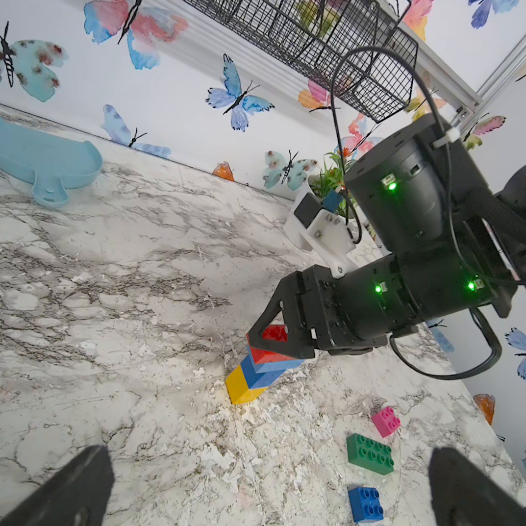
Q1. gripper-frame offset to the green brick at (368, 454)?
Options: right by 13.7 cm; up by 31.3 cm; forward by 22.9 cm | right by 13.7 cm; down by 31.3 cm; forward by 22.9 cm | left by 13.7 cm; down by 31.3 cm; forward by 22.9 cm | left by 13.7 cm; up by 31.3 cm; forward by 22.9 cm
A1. right by 13.7 cm; down by 31.3 cm; forward by 22.9 cm

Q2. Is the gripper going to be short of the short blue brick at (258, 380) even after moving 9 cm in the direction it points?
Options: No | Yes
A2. Yes

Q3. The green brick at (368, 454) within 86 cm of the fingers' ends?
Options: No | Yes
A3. Yes

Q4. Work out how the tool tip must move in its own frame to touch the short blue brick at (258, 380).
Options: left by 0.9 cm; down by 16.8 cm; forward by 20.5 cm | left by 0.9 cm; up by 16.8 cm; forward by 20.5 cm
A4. left by 0.9 cm; down by 16.8 cm; forward by 20.5 cm

